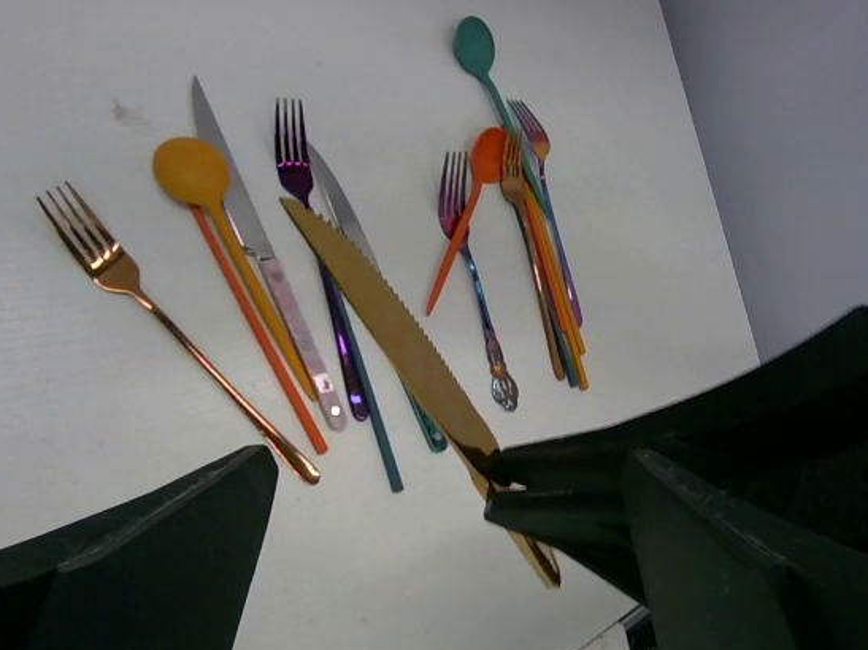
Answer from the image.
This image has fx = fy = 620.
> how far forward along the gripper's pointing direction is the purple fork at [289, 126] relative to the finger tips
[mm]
312 millimetres
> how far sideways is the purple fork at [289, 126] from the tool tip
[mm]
117 millimetres to the left
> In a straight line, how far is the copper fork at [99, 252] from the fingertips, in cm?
28.1 centimetres
